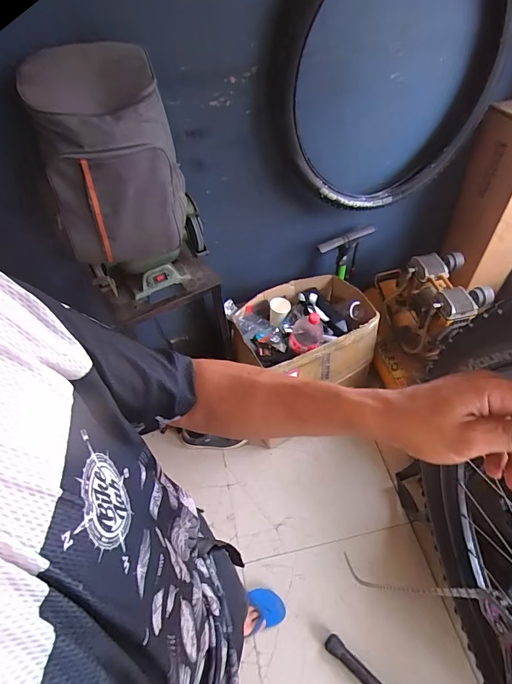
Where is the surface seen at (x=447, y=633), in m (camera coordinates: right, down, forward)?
(0.522, 0.794, 1.050)

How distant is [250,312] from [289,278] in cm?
19.7

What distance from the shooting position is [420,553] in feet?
4.02

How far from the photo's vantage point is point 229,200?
1155 mm

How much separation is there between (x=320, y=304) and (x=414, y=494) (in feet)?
2.33

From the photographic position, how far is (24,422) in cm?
23.4

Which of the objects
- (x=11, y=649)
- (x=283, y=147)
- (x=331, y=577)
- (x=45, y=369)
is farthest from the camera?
(x=331, y=577)

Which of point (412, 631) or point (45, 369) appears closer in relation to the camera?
point (45, 369)

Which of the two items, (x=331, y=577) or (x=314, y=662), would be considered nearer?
(x=314, y=662)

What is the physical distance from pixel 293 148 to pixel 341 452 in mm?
1033

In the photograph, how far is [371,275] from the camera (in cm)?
151.7

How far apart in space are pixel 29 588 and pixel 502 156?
52.63 inches

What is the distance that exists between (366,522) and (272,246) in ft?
3.22

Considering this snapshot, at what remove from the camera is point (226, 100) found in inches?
36.02

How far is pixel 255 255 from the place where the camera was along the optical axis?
1.31 meters

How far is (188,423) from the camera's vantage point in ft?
1.43

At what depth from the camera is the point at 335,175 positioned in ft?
3.82

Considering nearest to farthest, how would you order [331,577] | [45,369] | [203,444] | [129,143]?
[45,369], [129,143], [331,577], [203,444]

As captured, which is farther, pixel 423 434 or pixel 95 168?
pixel 95 168

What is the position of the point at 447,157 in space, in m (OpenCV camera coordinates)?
(0.546, -0.527, 1.101)

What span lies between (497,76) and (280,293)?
82.5cm

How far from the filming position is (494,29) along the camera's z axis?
0.89 metres

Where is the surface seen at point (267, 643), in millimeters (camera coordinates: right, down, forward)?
(33, 881, 1127)
